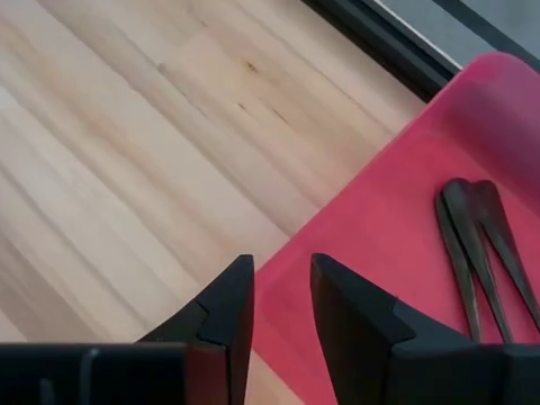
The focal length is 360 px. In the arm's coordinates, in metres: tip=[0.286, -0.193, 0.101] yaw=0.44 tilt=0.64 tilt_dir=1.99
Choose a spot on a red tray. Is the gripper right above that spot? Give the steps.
Red tray: at (500, 129)
Where the gripper would land: (267, 287)
Offset right in the image: about 0.132 m
Offset up in the image: about 0.086 m
Image right, in the arm's axes = (cos(yaw), sin(yaw)) = (cos(0.44), sin(0.44)) = (0.905, 0.426)
Image up, in the arm's axes = (-sin(yaw), cos(yaw)) = (-0.426, 0.905)
Move = offset right * image right + offset up * image up = 0.132 * (0.905, 0.426) + 0.086 * (-0.426, 0.905) = (0.083, 0.134) m
Goal = tip + move = (0.286, -0.193) + (0.083, 0.134) = (0.369, -0.059) m
Distance to move = sqrt(0.083^2 + 0.134^2) = 0.158 m
Lined up (within 0.02 m)? 0.158 >= 0.02, so no
